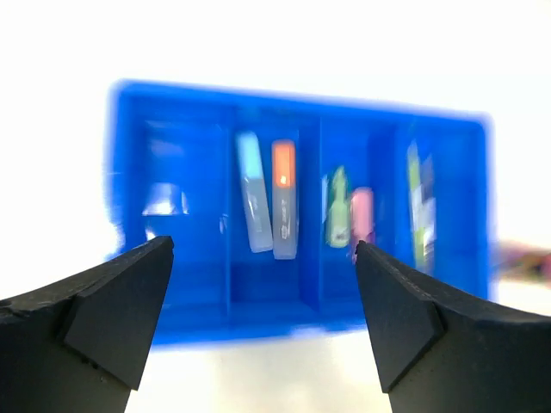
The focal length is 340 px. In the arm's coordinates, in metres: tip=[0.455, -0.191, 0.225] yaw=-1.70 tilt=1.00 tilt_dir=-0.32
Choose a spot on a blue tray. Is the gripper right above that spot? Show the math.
Blue tray: at (175, 184)
Where the gripper would land: (214, 242)
Error right in the picture ≈ -0.038 m
Error up in the picture ≈ 0.056 m
Picture right, in the arm's axes = (cos(yaw), sin(yaw)) = (cos(-1.70), sin(-1.70)) = (-0.129, -0.992)
Picture up, in the arm's axes = (-sin(yaw), cos(yaw)) = (0.992, -0.129)
Move = error right × picture right + error up × picture up = -0.038 × (-0.129, -0.992) + 0.056 × (0.992, -0.129) = (0.060, 0.030) m
Target = tip + move = (0.455, -0.191) + (0.060, 0.030) = (0.515, -0.161) m
Length of the move = √(0.060² + 0.030²) = 0.067 m
Lined up (within 0.02 m)? 0.067 ≥ 0.02, so no
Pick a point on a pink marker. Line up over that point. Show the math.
Pink marker: at (362, 197)
Where the gripper would land: (214, 242)
Error right in the picture ≈ 0.153 m
Error up in the picture ≈ 0.048 m
Picture right, in the arm's axes = (cos(yaw), sin(yaw)) = (cos(-1.70), sin(-1.70)) = (-0.129, -0.992)
Picture up, in the arm's axes = (-sin(yaw), cos(yaw)) = (0.992, -0.129)
Move = error right × picture right + error up × picture up = 0.153 × (-0.129, -0.992) + 0.048 × (0.992, -0.129) = (0.028, -0.158) m
Target = tip + move = (0.455, -0.191) + (0.028, -0.158) = (0.483, -0.349) m
Length of the move = √(0.028² + (-0.158)²) = 0.160 m
Lined up already (within 0.02 m)? 0.160 ≥ 0.02, so no
